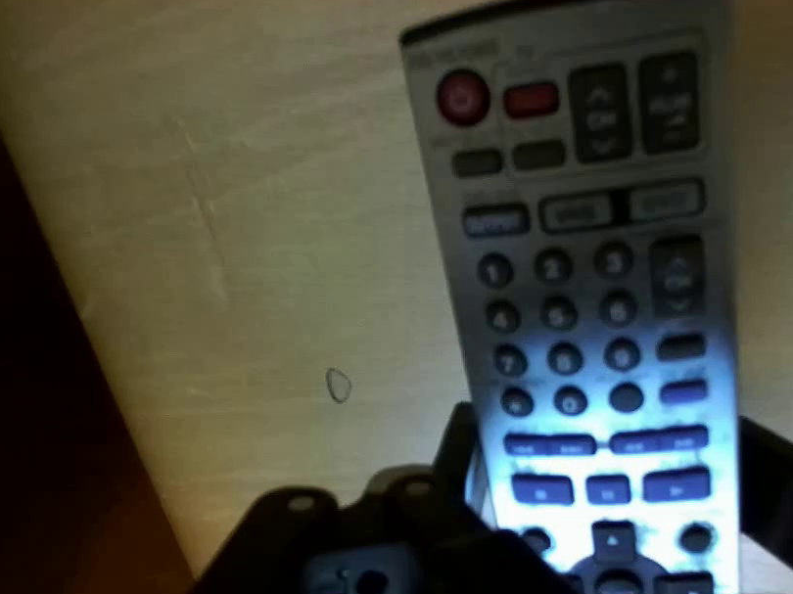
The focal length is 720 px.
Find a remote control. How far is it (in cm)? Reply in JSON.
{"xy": [569, 91], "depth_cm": 11.1}
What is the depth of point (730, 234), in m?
0.117
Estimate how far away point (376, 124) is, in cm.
21.2
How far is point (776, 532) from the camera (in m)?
0.138
